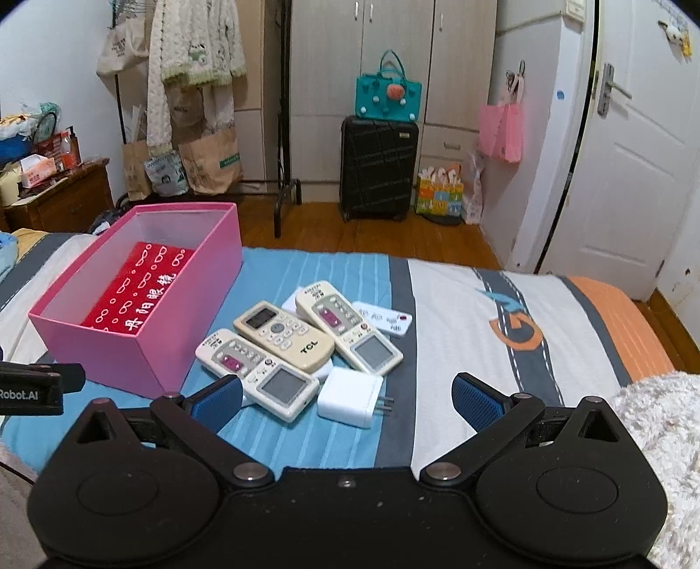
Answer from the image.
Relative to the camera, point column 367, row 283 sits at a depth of forty-eight centimetres.
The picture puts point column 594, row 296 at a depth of forty-seven centimetres.
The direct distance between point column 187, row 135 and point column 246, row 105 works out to thirty-six centimetres.
